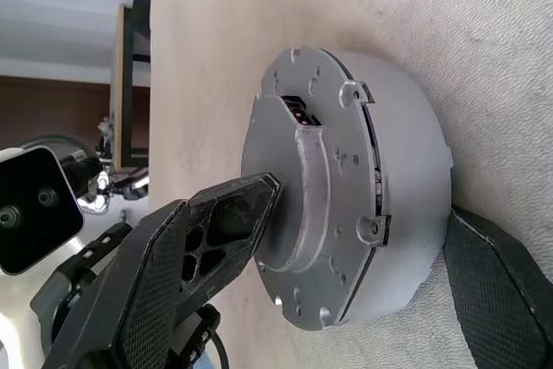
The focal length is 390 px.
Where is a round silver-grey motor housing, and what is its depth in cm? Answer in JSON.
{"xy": [345, 127], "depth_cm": 9.2}
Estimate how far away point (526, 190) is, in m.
0.085
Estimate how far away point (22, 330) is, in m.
0.148
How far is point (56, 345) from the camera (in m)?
0.060
